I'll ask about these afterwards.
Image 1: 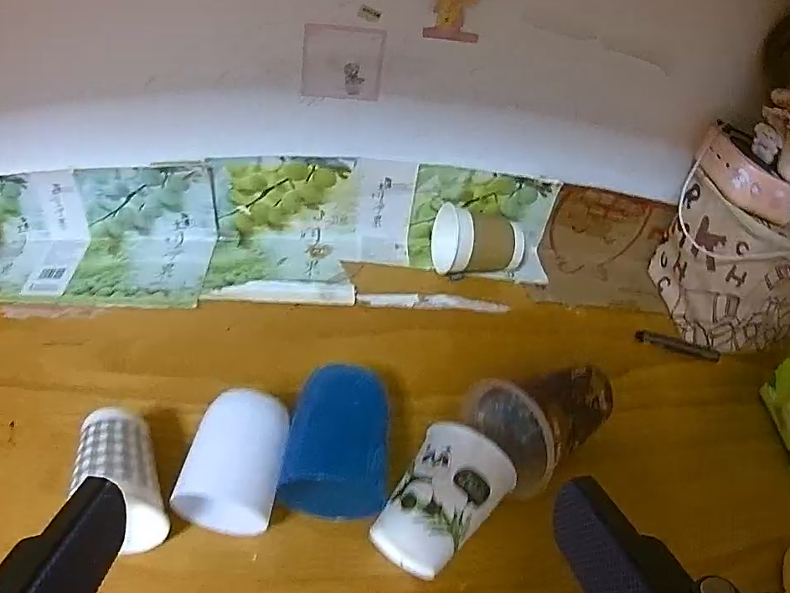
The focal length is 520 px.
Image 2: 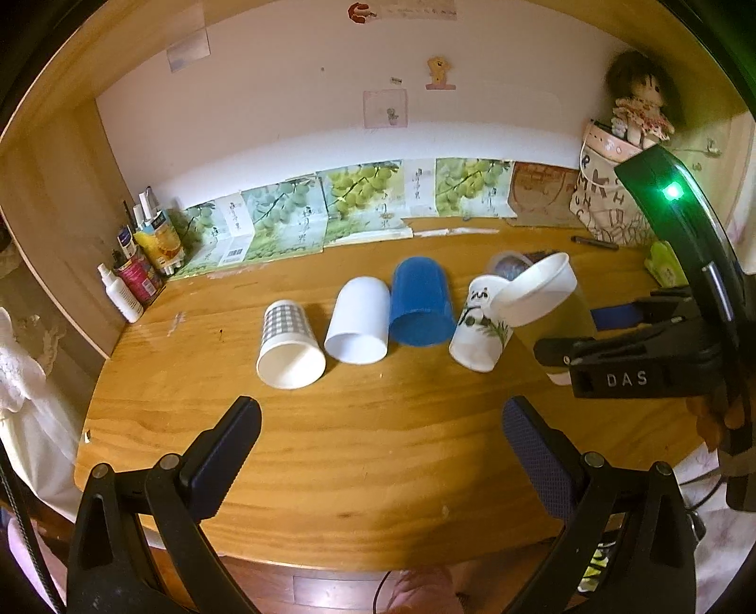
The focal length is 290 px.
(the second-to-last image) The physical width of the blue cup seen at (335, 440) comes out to 7.1 centimeters.
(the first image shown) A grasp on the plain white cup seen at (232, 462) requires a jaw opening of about 6.2 centimeters.
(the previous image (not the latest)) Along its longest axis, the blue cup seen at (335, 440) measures 11.2 centimeters.
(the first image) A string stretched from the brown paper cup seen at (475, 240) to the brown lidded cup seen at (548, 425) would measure 24.1 centimeters.
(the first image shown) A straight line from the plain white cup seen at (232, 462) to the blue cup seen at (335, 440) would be 6.8 centimeters long.
